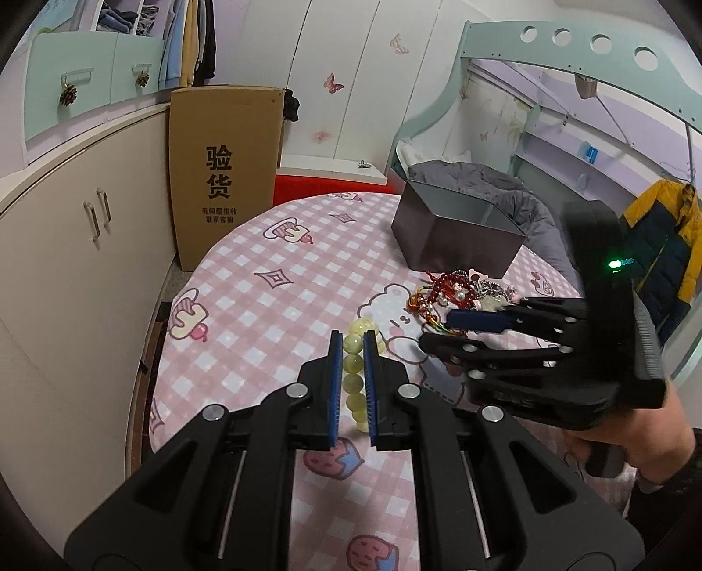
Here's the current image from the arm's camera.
Prompt: Where along the depth axis is the surface at x=306, y=232, counting from the camera? (Unit: centimetres)
Response: I'd say 29.4 centimetres.

Prompt: I'm trying to figure out if the surface at x=147, y=282 or the surface at x=408, y=221 is closer to the camera. Which?
Response: The surface at x=408, y=221 is the nearer one.

Prompt: Locate a pink checked tablecloth with one point.
Response: x=272, y=316

Prompt: If I'm looking through this camera, how far away is the cardboard carton? (Unit: centimetres)
Response: Close to 91.9 centimetres.

Prompt: Give a pixel on a grey box, and its distance along the optical axis in centimetres.
Response: x=456, y=232, 26.0 centimetres

